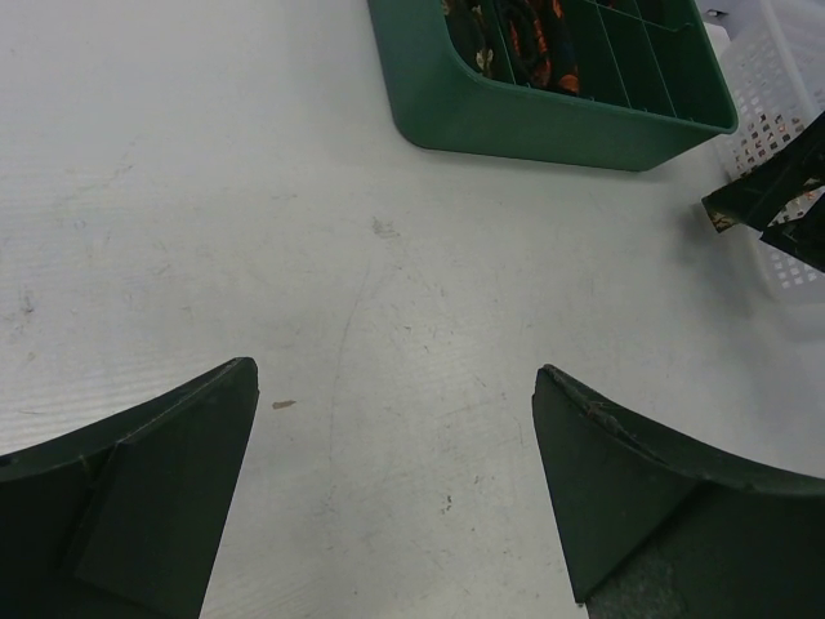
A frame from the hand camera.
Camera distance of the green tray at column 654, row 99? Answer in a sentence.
Relative to the camera, the green tray at column 654, row 99 sits at a depth of 17.1 in.
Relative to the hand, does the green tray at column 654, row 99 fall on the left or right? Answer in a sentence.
Relative to my fingers, the green tray at column 654, row 99 is on my right.
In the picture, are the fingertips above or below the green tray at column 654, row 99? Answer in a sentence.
The fingertips appear below the green tray at column 654, row 99 in the picture.
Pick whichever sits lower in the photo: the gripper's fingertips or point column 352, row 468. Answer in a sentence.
Point column 352, row 468 is lower in the photo.
